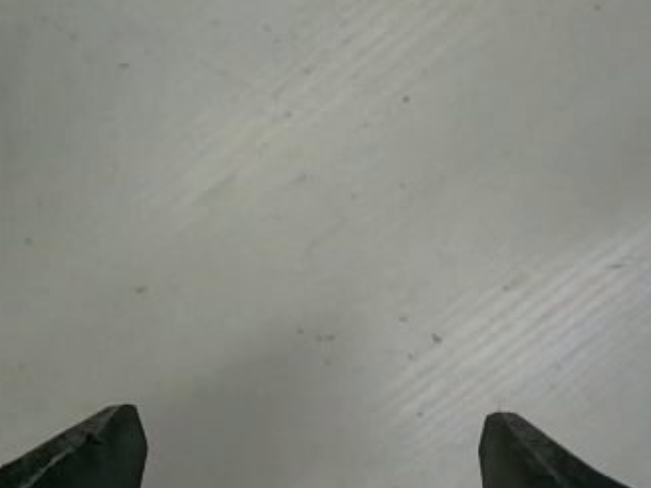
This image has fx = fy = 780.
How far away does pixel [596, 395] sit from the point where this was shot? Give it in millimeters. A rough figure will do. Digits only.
239
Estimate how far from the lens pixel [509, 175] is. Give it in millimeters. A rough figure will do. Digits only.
239
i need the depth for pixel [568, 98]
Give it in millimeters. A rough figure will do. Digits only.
241
